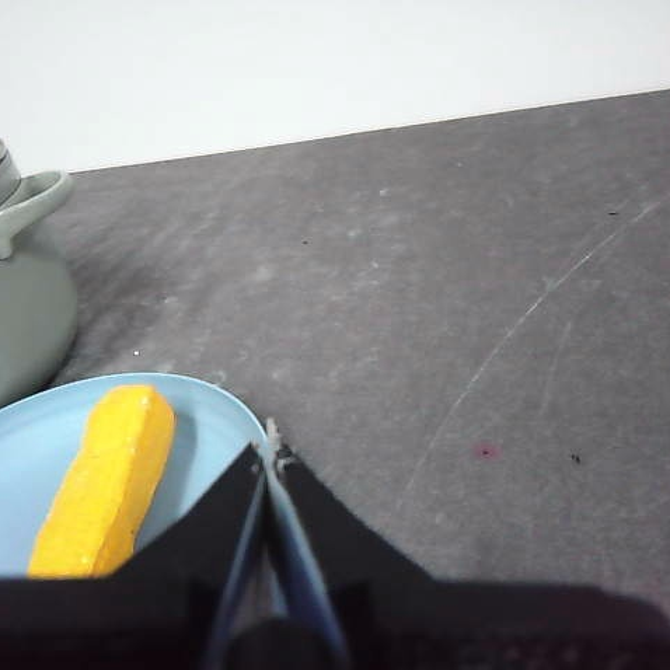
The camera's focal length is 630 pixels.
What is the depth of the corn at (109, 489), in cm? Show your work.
True size ≈ 4.0 cm
Edge pixels: (67, 471), (151, 507)
Size in the image = sqrt((151 - 67)^2 + (507 - 471)^2) = 91 px
Distance = focal length * true size / size in the image = 630 * 4.0 / 91 = 27.7 cm
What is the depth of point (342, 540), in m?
0.088
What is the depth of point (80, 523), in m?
0.250
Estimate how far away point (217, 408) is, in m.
0.327
